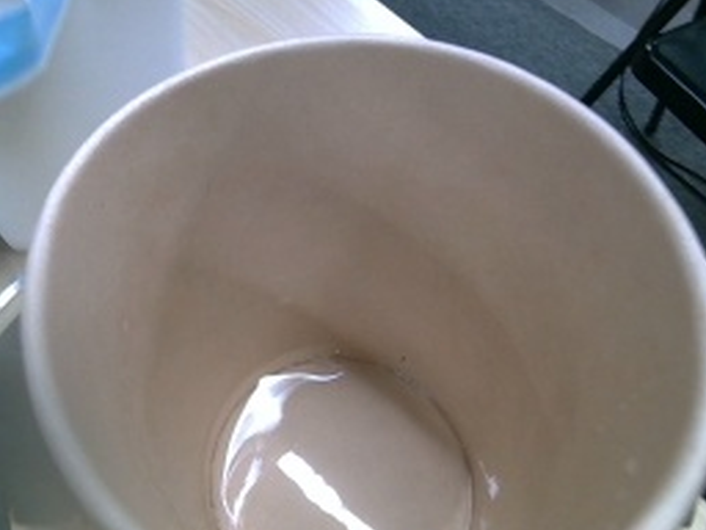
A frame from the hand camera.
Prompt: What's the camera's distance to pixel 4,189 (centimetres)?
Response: 26.3 centimetres

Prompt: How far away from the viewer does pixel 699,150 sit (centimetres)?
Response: 138.2 centimetres

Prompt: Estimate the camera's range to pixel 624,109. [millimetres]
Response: 1373 millimetres

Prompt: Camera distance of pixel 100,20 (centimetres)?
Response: 22.8 centimetres

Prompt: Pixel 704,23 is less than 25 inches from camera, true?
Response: no

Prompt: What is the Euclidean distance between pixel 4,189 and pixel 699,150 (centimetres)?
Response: 145.1 centimetres

